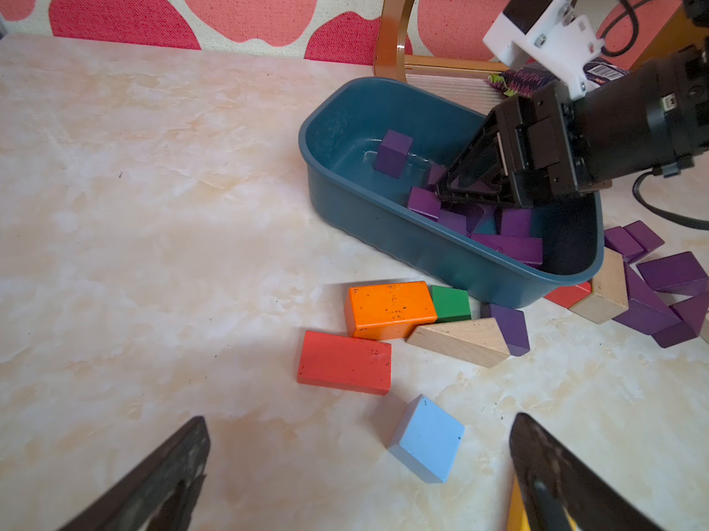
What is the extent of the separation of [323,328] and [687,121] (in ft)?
0.749

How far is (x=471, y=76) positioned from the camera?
47.3 centimetres

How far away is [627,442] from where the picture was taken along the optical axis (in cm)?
20.8

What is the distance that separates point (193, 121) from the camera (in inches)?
12.68

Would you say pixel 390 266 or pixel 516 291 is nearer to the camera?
pixel 516 291

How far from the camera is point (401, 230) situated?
0.220m

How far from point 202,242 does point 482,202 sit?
0.228m

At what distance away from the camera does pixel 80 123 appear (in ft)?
0.970

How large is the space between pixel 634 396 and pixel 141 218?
41.1 cm

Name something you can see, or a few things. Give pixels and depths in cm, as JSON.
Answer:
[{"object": "light-blue block", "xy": [428, 437], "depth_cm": 16.5}, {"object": "teal storage bin", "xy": [395, 239], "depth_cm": 23.3}, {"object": "single purple brick", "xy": [511, 326], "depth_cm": 22.6}]

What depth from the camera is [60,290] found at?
20.6 cm

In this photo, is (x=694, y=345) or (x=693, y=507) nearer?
(x=693, y=507)

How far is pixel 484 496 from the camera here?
18.0 centimetres

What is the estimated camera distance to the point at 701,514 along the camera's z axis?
191 mm

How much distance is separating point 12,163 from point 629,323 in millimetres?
549

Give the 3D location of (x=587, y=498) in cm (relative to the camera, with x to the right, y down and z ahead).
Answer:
(5.0, 4.7, 6.5)

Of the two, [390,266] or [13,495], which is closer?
[13,495]

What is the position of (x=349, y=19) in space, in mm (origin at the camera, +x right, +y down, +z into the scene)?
(-7, -345, 437)
